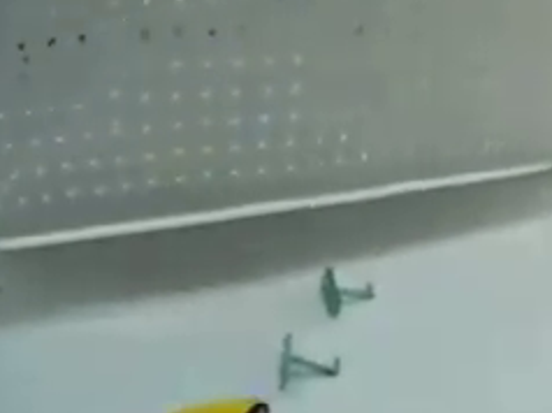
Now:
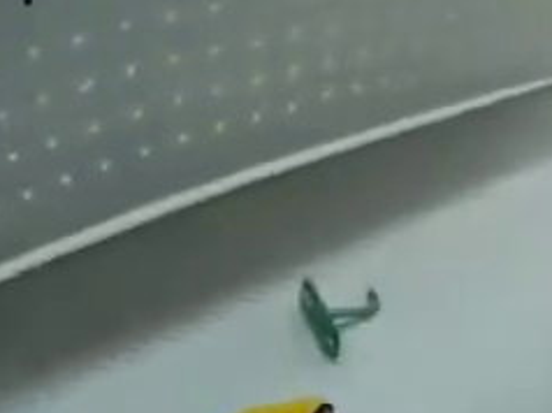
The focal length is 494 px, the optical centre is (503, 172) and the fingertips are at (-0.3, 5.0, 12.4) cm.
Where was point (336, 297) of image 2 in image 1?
[342, 285]
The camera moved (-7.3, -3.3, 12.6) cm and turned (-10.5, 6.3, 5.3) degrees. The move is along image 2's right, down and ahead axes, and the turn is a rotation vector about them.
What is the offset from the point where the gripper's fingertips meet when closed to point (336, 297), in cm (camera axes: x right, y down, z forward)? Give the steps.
Same point in image 1: (342, 285)
Lens distortion: large, but it mostly cancels out here
Corrected for the turn = (342, 285) rotated by (10.5, -6.3, -5.3) degrees = (292, 212)
Shift in y = 212 - 297 = -85 px
Pixels from centre = 212 - 172 = 40 px
Depth = (focal length * move down - pixels from centre * move ahead) / shift = (494 * (-3.3) - 40 * 12.6) / (-85) = (-1630.2 - 504) / (-85) = -2134.2 / (-85) = 25.1 cm
Right of the camera ≈ -9.1 cm
Down from the camera ≈ 6.7 cm
Offset = (right, down, depth) - fingertips = (-9.1, 6.7, 25.1) - (-0.3, 5.0, 12.4) = (-8.8, 1.7, 12.7) cm
Between the fingers? no
